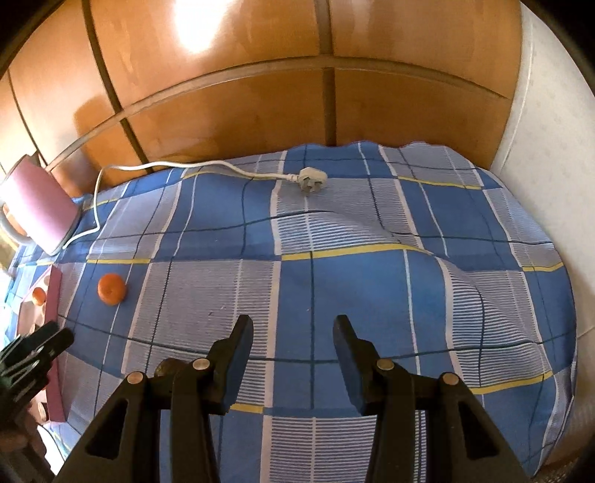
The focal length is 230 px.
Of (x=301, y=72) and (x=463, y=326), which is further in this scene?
(x=301, y=72)

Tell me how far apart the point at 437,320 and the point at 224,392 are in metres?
0.200

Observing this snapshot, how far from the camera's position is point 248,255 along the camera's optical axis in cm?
25.4

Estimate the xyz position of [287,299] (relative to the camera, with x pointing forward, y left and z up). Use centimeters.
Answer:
(22.0, 0.5, -3.9)

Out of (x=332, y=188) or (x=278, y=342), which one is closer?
(x=278, y=342)

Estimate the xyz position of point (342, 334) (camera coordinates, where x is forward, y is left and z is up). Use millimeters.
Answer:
(99, -23, -34)

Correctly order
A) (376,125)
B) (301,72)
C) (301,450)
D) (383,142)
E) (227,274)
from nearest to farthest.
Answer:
1. (301,450)
2. (227,274)
3. (301,72)
4. (376,125)
5. (383,142)

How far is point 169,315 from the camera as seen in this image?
0.728ft

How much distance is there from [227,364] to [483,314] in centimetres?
22.0

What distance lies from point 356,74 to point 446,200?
237mm

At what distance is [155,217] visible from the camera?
314 mm

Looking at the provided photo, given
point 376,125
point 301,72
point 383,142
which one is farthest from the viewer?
point 383,142

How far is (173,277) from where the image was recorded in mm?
248

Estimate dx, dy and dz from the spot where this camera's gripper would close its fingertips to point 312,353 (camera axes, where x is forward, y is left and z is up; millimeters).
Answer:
(59, -16, -46)

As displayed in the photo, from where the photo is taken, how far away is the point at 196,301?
229mm

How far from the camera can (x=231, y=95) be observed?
0.292 meters

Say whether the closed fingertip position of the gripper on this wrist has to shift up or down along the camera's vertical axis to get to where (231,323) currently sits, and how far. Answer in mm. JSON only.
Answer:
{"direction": "down", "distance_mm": 27}

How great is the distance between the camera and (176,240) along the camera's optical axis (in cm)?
27.9

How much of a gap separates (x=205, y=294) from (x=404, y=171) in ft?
1.083

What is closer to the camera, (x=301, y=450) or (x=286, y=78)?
(x=301, y=450)

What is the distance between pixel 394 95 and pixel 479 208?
0.740 ft

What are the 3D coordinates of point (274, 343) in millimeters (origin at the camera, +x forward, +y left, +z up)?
(197, 17, -76)

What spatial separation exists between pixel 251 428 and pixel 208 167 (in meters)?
0.364

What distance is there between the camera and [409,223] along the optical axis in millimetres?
257

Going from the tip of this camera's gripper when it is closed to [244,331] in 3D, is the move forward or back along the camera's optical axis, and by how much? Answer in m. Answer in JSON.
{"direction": "back", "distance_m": 0.026}

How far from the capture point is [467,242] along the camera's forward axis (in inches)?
9.06

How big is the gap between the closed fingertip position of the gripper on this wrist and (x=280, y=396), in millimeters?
89
